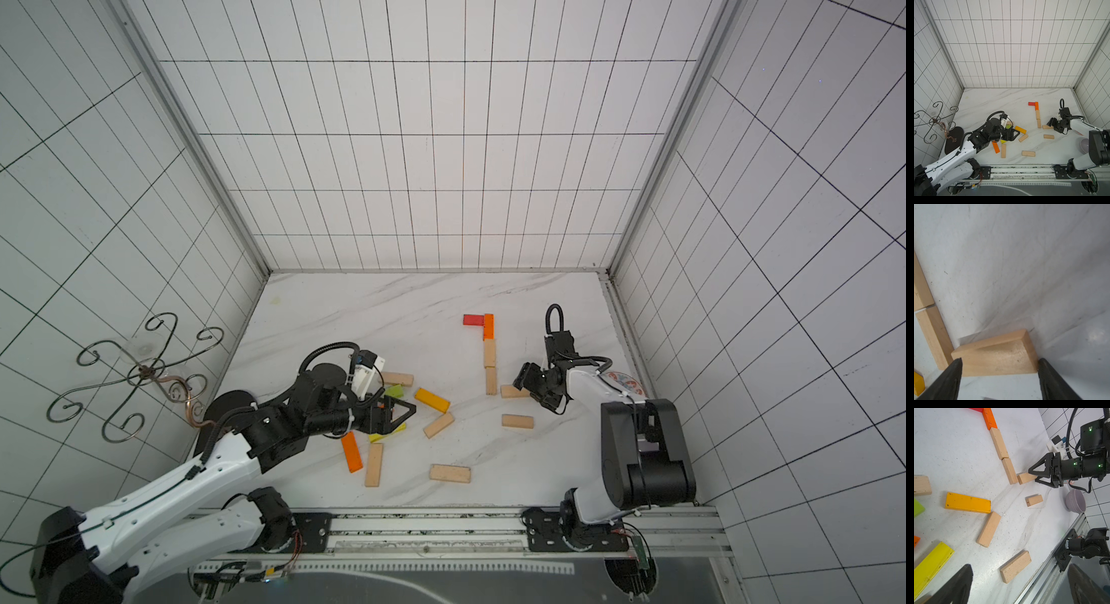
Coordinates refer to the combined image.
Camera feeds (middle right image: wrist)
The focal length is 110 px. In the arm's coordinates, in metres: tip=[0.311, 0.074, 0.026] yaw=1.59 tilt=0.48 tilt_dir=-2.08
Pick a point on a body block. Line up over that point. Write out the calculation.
Body block: pixel (996, 355)
Going straight down, the gripper lands at: (1001, 363)
Error right in the image ≈ -0.004 m
Error up in the image ≈ 0.007 m
Image right, in the arm's axes = (cos(yaw), sin(yaw)) = (cos(1.59), sin(1.59)) = (-0.019, 1.000)
Image up, in the arm's axes = (-sin(yaw), cos(yaw)) = (-1.000, -0.019)
Move = error right × image right + error up × image up = -0.004 × (-0.019, 1.000) + 0.007 × (-1.000, -0.019) = (-0.007, -0.004) m
Target = tip + move = (0.311, 0.074) + (-0.007, -0.004) = (0.304, 0.070) m
Length of the move = √((-0.007)² + (-0.004)²) = 0.008 m
Lined up before moving (within 0.02 m)? 0.008 < 0.02, so yes
